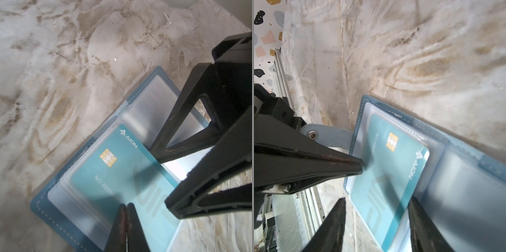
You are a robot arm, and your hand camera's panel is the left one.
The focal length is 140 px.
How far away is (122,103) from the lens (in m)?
0.133

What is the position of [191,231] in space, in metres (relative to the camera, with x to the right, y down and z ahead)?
(0.060, 0.090, 0.125)

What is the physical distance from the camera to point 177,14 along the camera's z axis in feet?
0.673

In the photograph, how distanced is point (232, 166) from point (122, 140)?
71 mm

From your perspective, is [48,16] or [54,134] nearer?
[54,134]

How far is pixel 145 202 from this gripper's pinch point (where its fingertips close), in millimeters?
20

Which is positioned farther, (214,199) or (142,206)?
(142,206)

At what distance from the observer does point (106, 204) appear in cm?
9.6

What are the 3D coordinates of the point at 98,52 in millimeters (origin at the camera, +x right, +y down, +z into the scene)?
(-26, -65, 138)

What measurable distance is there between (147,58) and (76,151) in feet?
0.392

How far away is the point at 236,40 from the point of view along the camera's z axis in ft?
0.341

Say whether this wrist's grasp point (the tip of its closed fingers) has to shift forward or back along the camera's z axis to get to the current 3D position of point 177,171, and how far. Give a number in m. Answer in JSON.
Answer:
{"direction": "forward", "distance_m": 0.039}

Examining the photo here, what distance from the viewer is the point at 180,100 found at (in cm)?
11.1

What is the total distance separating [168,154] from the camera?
0.121 metres

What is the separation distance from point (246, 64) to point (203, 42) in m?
0.166

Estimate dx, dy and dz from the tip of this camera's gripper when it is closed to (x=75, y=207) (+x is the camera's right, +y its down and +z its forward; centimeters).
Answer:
(-3.2, -0.5, -0.1)

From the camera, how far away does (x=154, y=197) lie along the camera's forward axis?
109 mm

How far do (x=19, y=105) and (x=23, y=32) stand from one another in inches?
2.28

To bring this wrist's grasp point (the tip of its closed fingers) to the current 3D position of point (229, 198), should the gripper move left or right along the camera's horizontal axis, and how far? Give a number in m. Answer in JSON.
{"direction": "right", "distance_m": 0.057}

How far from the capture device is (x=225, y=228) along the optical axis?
0.140 meters

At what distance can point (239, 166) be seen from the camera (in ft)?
0.195

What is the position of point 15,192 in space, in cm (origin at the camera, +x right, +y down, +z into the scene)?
(-6.9, 3.9, 8.7)

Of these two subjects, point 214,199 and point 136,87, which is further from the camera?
point 136,87

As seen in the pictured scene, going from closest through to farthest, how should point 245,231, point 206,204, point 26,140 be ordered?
point 206,204
point 26,140
point 245,231

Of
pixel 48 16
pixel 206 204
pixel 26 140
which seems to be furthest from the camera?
pixel 48 16

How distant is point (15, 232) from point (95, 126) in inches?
3.13
